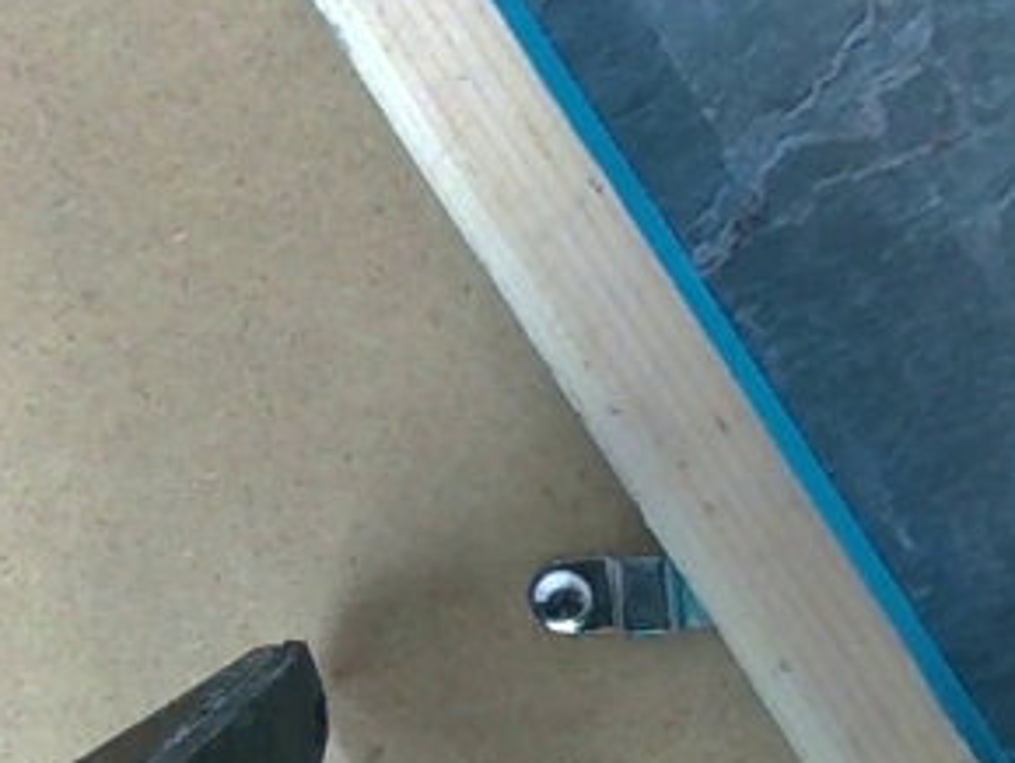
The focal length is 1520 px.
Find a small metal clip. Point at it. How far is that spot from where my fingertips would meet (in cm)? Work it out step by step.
Where the fingertips would meet: pixel (672, 676), depth ~ 15.0 cm
Small metal clip: pixel (600, 596), depth ~ 15.3 cm
Forward = object depth - fingertip depth = 15.3 - 15.0 = 0.3 cm
Right of the fingertips ~ -0.7 cm
Down from the fingertips ~ -0.8 cm
Total distance = sqrt(forward**2 + right**2 + down**2) = sqrt(0.3**2 + (-0.7)**2 + (-0.8)**2) = 1.1 cm
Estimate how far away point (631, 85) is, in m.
0.16
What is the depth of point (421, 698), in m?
0.16
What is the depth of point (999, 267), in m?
0.15
